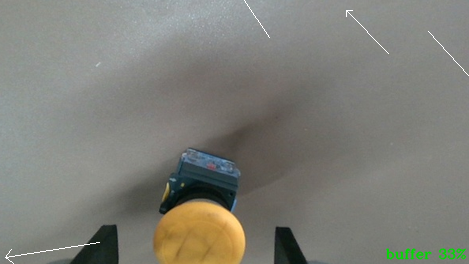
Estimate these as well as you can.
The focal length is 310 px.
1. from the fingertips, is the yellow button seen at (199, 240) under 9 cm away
yes
